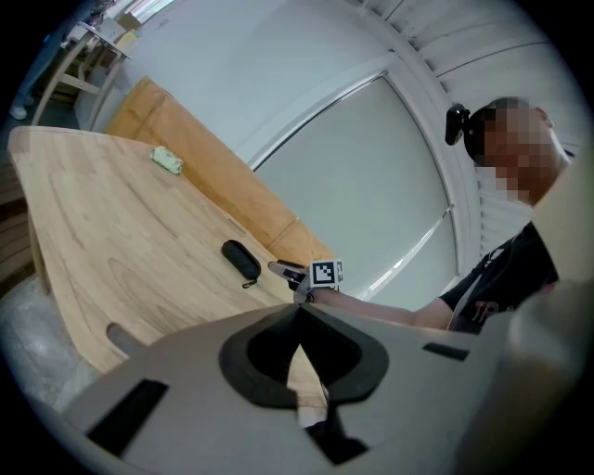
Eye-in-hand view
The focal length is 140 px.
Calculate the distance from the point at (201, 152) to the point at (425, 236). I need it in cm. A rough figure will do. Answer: 227
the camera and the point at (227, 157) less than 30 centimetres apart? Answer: no
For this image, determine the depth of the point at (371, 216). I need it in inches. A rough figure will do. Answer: 46
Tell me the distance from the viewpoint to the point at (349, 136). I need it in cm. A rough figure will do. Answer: 92
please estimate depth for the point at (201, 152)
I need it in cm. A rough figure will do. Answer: 60
